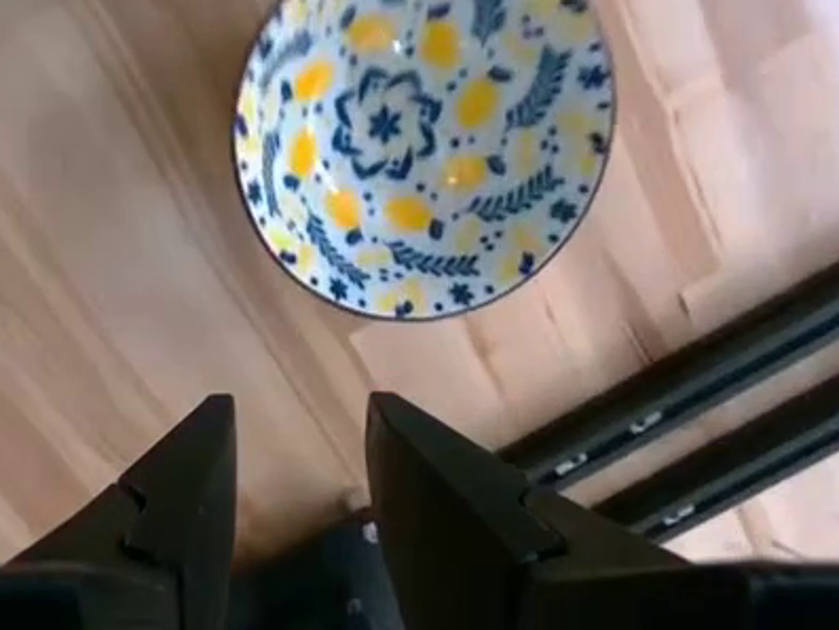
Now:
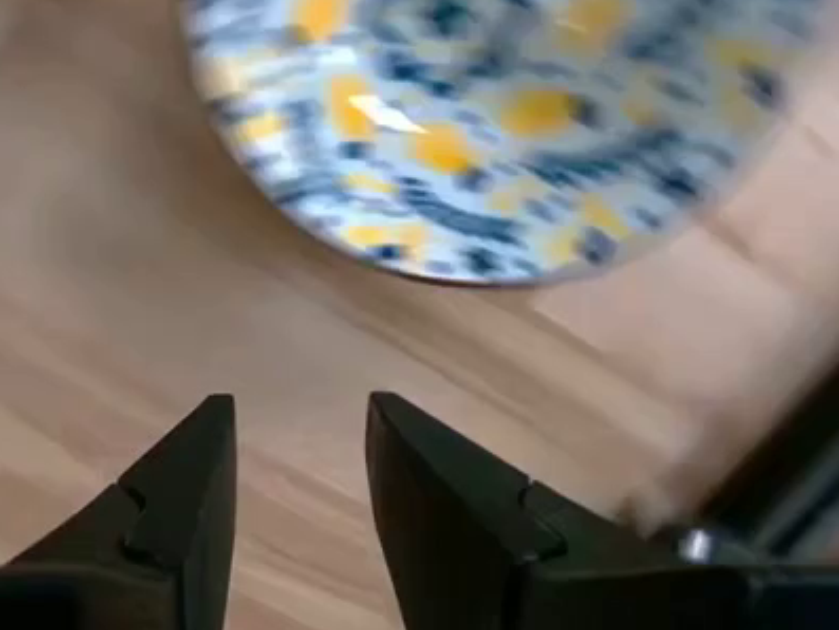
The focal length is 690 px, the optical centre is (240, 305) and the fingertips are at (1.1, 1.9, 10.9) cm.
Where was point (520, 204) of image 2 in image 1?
[375, 265]
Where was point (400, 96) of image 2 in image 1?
[331, 160]
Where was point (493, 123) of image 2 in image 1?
[378, 207]
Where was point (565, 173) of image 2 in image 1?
[407, 260]
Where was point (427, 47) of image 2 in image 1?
[361, 137]
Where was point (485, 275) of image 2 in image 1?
[335, 295]
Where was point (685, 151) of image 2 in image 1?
[473, 276]
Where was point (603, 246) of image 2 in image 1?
[407, 310]
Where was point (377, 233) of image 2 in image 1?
[284, 241]
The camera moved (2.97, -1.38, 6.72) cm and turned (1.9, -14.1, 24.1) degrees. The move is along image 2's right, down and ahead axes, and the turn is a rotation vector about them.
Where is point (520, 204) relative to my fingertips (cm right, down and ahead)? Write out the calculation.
Same point in image 1: (375, 265)
Lens distortion: small, but the shift is too small to rely on once the turn is undone
Depth by eye: about 16.1 cm
Right of the camera = (x - centre x) * depth / focal length = (520 - 240) * 16.1 / 690 = 6.5 cm
Down from the camera = (y - centre y) * depth / focal length = (204 - 305) * 16.1 / 690 = -2.4 cm
From the fingertips = (right, down, depth) - fingertips = (6.5, -2.4, 16.1) - (1.1, 1.9, 10.9) = (5.4, -4.3, 5.2) cm
Between the fingers? no
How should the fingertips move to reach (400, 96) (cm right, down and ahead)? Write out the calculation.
Same point in image 1: (331, 160)
Lens distortion: small
Without the rotation = (331, 160) rotated by (-1.9, 14.1, -24.1) degrees = (439, 114)
Parallax in x = 439 - 400 = 39 px
Pixels from centre = 439 - 240 = 199 px
Depth = (focal length * move right - pixels from centre * move ahead) / parallax = (690 * 2.97 - 199 * 6.72) / 39 = (2049.3 - 1337.28) / 39 = 712.02 / 39 = 18.3 cm
Right of the camera = (x - centre x) * depth / focal length = (400 - 240) * 18.3 / 690 = 4.2 cm
Down from the camera = (y - centre y) * depth / focal length = (96 - 305) * 18.3 / 690 = -5.5 cm
From the fingertips = (right, down, depth) - fingertips = (4.2, -5.5, 18.3) - (1.1, 1.9, 10.9) = (3.1, -7.4, 7.4) cm
Between the fingers? no
